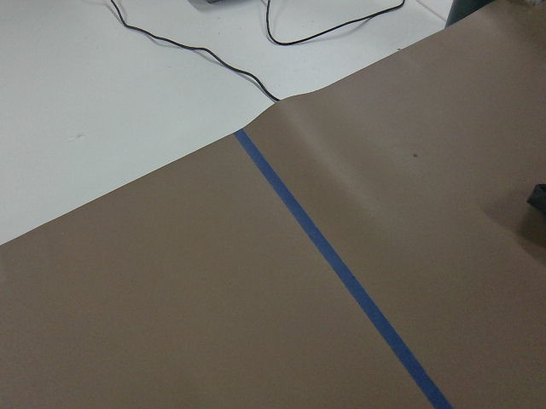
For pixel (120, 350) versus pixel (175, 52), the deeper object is pixel (175, 52).
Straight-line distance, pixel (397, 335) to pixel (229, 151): 0.213 m.
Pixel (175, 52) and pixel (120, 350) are 0.473 m apart.
